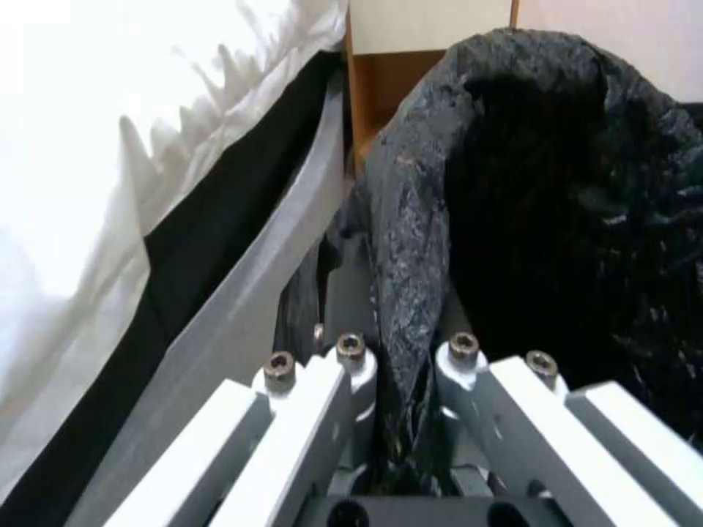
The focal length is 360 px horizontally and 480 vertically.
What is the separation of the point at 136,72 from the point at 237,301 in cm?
29.9

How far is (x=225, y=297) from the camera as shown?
1.726 feet

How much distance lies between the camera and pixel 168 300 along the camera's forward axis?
425 millimetres

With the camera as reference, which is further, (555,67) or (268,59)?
(268,59)

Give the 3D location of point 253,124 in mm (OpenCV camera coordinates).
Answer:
(-133, -144, 492)

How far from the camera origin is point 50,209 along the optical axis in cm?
21.2

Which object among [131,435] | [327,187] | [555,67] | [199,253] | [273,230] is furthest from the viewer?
[327,187]

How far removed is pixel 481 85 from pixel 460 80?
1.0cm

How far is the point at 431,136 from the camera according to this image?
0.127 metres

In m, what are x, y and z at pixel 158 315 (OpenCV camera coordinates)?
(-0.221, 0.044, 0.412)

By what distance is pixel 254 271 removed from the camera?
0.571m

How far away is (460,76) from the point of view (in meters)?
0.145

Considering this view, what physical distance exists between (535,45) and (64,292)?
275 mm

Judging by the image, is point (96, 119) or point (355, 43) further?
point (355, 43)

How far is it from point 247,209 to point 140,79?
0.269 metres

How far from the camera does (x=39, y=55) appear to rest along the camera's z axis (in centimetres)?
21.7

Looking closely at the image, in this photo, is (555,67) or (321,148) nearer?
(555,67)

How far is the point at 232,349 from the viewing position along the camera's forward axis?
53.4 cm

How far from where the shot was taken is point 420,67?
1.147 m

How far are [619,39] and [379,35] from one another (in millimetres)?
725

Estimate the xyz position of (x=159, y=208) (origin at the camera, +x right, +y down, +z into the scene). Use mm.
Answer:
(-172, -37, 321)

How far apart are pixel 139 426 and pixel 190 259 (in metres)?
0.154

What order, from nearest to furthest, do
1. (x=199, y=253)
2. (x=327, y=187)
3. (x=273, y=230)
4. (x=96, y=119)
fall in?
(x=96, y=119) < (x=199, y=253) < (x=273, y=230) < (x=327, y=187)
